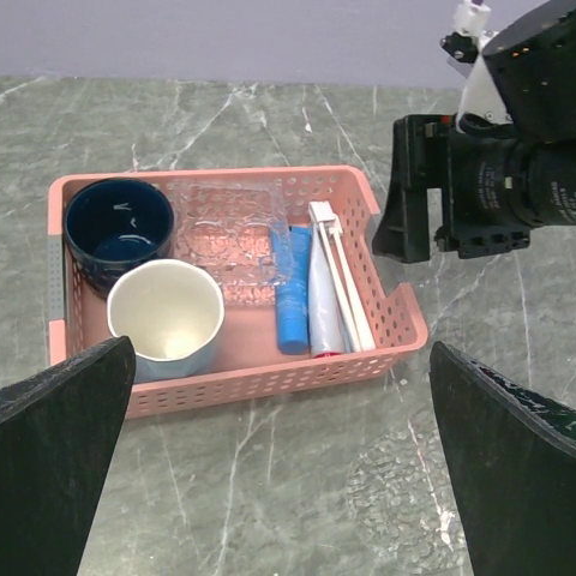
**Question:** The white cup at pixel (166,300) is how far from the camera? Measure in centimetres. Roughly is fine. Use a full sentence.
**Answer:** From the viewpoint of this photo, the white cup at pixel (166,300) is 39 centimetres away.

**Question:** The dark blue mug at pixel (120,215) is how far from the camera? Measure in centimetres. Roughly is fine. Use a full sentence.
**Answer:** From the viewpoint of this photo, the dark blue mug at pixel (120,215) is 47 centimetres away.

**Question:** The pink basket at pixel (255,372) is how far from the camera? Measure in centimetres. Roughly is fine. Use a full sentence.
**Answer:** From the viewpoint of this photo, the pink basket at pixel (255,372) is 39 centimetres away.

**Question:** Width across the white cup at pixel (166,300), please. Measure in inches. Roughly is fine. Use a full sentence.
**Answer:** The estimated width of the white cup at pixel (166,300) is 3 inches.

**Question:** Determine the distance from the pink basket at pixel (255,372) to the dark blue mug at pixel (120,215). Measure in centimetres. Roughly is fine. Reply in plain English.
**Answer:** Straight-line distance, the pink basket at pixel (255,372) to the dark blue mug at pixel (120,215): 20 centimetres.

